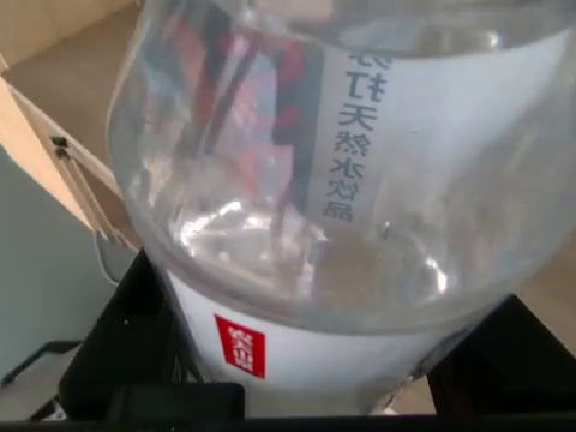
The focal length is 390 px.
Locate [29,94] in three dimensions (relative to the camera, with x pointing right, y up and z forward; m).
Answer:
(-0.493, 0.233, 0.706)

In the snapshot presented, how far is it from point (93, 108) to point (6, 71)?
202 millimetres

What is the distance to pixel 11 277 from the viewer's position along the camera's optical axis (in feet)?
4.006

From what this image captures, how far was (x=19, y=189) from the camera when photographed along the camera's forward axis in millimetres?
1392

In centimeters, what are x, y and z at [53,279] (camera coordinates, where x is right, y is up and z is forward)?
(-77.5, -20.8, 123.4)

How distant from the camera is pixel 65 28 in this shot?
0.741 metres

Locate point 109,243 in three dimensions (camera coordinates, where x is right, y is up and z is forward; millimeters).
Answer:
(-623, -94, 1323)

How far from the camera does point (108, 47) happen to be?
79.3cm

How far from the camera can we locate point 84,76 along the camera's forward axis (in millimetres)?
744

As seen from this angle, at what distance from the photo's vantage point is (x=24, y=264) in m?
1.247

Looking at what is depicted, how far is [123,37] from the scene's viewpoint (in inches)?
31.96

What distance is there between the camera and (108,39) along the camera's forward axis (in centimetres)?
80.8

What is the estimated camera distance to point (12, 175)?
4.636 ft
